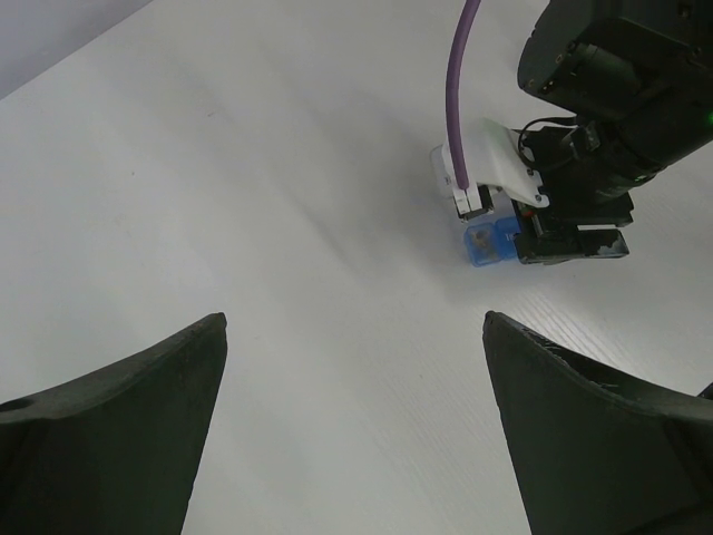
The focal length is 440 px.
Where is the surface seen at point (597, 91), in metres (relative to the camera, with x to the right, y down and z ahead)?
(0.126, -0.095, 0.230)

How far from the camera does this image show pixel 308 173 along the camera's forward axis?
45.6 centimetres

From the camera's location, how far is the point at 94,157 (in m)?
0.471

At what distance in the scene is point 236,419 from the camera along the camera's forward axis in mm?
404

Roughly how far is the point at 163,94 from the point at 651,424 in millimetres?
544

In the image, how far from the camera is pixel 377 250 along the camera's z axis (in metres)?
0.433

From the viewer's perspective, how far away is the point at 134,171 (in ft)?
1.527

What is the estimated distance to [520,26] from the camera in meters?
0.482

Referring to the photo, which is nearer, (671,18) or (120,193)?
(671,18)

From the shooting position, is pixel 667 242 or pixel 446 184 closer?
pixel 446 184

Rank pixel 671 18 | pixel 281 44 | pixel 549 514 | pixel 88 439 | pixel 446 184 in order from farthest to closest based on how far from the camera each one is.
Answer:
pixel 281 44 > pixel 446 184 > pixel 671 18 > pixel 549 514 > pixel 88 439

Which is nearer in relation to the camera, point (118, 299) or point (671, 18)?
point (671, 18)

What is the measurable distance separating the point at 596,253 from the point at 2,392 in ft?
1.812

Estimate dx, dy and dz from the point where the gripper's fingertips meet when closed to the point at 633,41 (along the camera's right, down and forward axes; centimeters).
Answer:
(13.0, -12.5, 5.2)

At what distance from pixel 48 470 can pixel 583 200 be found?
1.085 feet

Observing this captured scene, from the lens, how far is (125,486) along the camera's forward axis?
0.280 feet

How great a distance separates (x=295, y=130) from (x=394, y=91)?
11.6cm

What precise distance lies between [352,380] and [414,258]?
0.434ft

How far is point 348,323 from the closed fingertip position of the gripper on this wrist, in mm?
272

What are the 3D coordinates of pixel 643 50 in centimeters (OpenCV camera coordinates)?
(13.4, -10.5, 20.5)

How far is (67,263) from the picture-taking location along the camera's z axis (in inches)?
17.54

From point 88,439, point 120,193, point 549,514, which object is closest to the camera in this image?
point 88,439

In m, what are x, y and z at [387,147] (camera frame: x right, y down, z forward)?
(0.028, -0.129, 0.457)

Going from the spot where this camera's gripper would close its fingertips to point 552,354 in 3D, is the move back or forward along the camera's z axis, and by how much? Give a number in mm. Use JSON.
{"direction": "back", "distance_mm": 47}

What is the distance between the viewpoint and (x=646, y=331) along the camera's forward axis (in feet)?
1.323

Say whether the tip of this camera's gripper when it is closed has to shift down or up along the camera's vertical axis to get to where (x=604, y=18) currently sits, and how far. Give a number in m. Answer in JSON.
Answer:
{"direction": "up", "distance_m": 0.132}

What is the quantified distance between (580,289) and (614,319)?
1.59 inches
